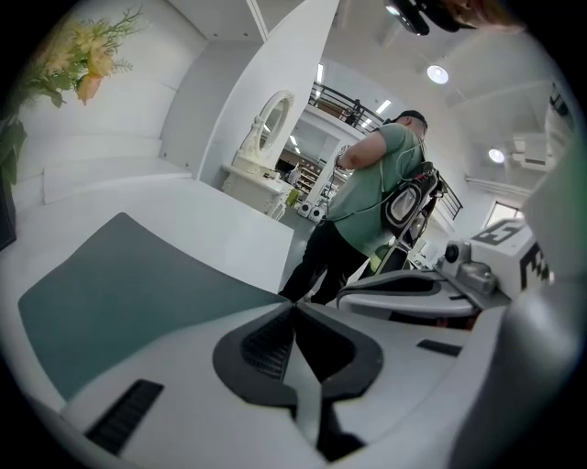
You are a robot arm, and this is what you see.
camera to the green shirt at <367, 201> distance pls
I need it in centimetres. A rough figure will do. Roughly 62 cm
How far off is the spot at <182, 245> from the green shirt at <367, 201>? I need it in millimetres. Roughly 716 mm
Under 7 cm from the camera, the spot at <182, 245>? No
